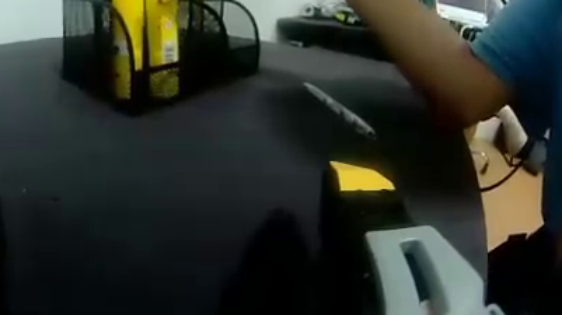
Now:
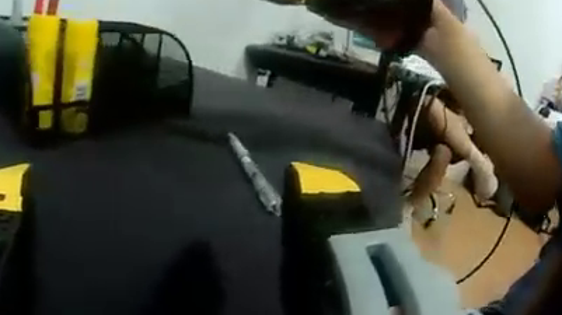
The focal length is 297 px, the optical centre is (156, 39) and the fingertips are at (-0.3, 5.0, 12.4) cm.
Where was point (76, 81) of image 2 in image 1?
[163, 44]
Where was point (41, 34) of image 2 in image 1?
[123, 0]
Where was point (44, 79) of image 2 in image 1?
[131, 45]
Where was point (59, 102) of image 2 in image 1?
[148, 67]
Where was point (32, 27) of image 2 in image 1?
out of view
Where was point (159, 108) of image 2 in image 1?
[231, 69]
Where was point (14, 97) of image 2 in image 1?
[101, 69]
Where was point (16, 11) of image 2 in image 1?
out of view
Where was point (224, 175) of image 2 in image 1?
[311, 121]
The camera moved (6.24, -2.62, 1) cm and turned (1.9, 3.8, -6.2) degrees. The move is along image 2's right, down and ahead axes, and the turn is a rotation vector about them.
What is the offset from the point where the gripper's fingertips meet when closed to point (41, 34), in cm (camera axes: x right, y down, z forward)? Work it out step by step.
In image 1: (123, 0)
Lens distortion: too large to triangulate
Estimated depth ≈ 25.7 cm
Right of the camera ≈ -10.5 cm
Down from the camera ≈ -0.5 cm
From the fingertips = (right, down, depth) − fingertips = (-10.5, -0.5, 25.7) − (-0.3, 5.0, 12.4) = (-10.2, -5.5, 13.3) cm
Between the fingers? no
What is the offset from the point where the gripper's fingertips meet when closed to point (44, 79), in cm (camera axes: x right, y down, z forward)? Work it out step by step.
In image 1: (131, 45)
Lens distortion: too large to triangulate
Estimated depth ≈ 26.3 cm
Right of the camera ≈ -10.5 cm
Down from the camera ≈ 3.7 cm
From the fingertips = (right, down, depth) − fingertips = (-10.5, 3.7, 26.3) − (-0.3, 5.0, 12.4) = (-10.2, -1.3, 13.9) cm
Between the fingers? no
